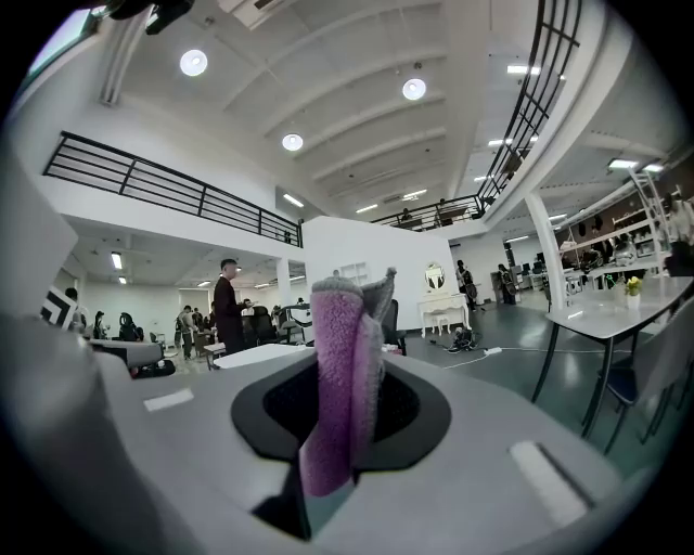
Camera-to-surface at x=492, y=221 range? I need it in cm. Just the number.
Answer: 386
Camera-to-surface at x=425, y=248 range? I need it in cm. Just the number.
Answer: 364
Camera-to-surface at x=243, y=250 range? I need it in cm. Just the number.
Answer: 339
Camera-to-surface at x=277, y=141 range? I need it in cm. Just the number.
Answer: 442
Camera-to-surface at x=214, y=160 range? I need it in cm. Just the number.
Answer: 293
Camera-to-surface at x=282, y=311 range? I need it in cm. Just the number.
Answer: 350
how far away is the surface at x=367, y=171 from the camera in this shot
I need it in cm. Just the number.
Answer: 620
